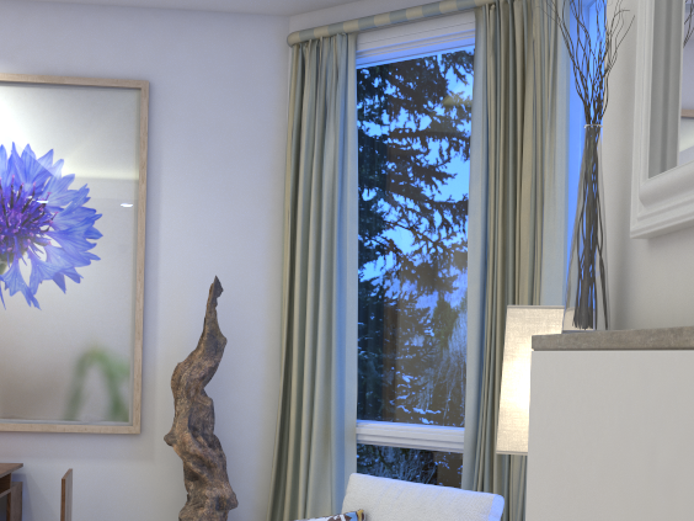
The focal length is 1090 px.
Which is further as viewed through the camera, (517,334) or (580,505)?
(517,334)

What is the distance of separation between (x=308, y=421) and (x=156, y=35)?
1727 mm

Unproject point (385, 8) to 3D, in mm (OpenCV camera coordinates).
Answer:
(153, -981, 4405)

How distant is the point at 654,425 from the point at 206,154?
349 centimetres

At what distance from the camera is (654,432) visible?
136cm

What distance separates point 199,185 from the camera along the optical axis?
182 inches

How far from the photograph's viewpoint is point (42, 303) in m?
4.52

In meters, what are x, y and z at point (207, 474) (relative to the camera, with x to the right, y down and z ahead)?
(-0.55, 0.85, 4.26)

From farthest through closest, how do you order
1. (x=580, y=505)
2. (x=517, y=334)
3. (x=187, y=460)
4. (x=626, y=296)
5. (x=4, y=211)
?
(x=4, y=211)
(x=187, y=460)
(x=517, y=334)
(x=626, y=296)
(x=580, y=505)

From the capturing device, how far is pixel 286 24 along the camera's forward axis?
4720 mm

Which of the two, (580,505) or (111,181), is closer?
(580,505)

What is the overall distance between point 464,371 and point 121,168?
1668 millimetres

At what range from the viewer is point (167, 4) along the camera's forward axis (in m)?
4.62

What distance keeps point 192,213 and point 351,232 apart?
0.71 meters

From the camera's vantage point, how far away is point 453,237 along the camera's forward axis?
4.20 meters

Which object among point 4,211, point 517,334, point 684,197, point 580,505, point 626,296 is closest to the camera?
point 684,197

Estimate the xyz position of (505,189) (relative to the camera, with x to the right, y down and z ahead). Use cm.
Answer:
(57, -25, 395)

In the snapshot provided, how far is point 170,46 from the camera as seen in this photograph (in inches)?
184

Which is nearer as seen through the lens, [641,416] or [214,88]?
[641,416]

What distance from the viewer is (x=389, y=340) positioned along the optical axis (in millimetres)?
4344

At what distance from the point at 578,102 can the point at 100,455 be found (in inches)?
93.6

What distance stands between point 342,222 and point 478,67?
805 mm

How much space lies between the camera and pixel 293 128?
4.55 m
